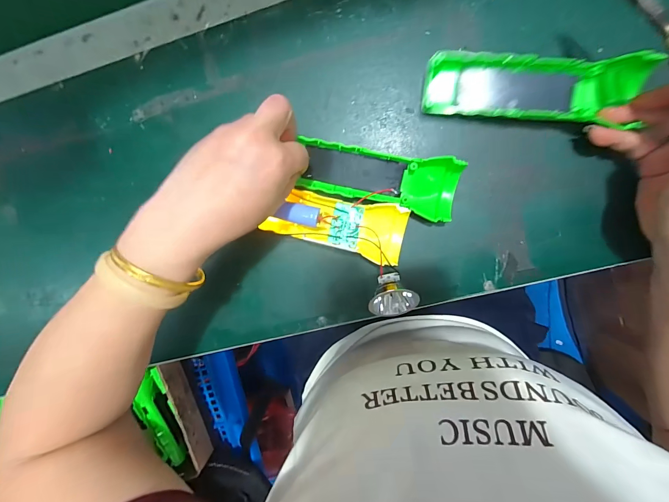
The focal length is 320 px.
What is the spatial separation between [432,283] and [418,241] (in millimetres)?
40

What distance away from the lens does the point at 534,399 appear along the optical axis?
0.653ft

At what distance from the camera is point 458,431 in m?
0.193

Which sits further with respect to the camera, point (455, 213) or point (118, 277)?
point (455, 213)

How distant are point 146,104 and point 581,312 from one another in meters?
1.101

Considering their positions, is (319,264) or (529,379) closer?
(529,379)

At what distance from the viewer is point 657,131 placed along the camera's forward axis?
238mm

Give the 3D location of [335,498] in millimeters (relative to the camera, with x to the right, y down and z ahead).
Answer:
(0, 129, 165)

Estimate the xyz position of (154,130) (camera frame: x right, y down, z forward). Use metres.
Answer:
(-0.177, -0.118, 0.310)

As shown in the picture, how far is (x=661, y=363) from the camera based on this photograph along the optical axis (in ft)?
0.892

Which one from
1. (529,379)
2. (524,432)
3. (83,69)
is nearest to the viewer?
(524,432)

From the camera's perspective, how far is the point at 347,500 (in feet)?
0.543

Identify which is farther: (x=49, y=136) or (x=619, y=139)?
(x=49, y=136)

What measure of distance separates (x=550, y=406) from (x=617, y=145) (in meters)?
0.204

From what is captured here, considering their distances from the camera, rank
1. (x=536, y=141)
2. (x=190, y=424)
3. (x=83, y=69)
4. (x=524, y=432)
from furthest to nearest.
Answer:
(x=190, y=424) > (x=83, y=69) > (x=536, y=141) > (x=524, y=432)

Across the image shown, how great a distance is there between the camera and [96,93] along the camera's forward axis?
310 mm

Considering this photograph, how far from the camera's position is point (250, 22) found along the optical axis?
0.288 m

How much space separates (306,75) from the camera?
28.9 cm

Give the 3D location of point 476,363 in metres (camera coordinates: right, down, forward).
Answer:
(0.103, 0.081, 0.228)

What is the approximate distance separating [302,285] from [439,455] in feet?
0.591

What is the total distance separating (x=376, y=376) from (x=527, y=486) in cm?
10.2

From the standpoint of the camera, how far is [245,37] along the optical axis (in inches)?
11.39

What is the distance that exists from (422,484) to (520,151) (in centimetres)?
27.0
